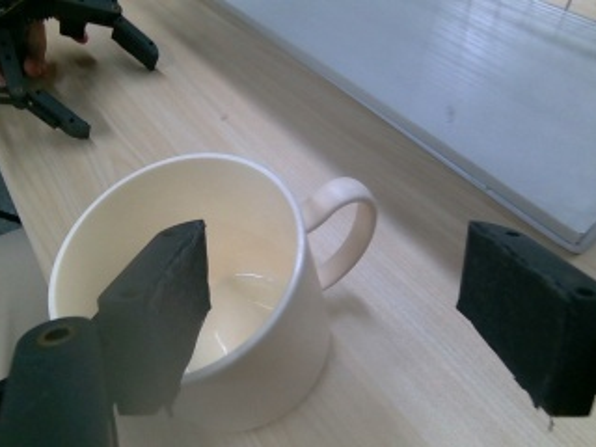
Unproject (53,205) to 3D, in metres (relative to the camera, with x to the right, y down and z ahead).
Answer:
(-0.163, -0.012, 0.269)

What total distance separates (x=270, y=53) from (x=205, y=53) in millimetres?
58

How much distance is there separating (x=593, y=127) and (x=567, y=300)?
20.6 centimetres

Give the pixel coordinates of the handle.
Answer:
(343, 224)

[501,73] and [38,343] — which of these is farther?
[501,73]

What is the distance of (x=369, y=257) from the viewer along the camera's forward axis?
21.6cm

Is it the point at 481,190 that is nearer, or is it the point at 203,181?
the point at 203,181

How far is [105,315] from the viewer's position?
67 millimetres

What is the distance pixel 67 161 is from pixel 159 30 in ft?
0.521

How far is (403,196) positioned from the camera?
23.4cm

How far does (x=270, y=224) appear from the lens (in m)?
0.173

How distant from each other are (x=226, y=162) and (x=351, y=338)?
104 mm

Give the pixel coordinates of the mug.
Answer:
(213, 280)

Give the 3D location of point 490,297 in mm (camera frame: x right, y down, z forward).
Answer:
(43, 16, 90)

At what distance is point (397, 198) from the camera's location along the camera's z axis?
23.4 cm

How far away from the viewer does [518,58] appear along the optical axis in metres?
0.261

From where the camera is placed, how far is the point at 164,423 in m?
0.183

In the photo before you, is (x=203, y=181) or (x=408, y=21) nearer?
(x=203, y=181)

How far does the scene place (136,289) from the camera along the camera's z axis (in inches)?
2.76
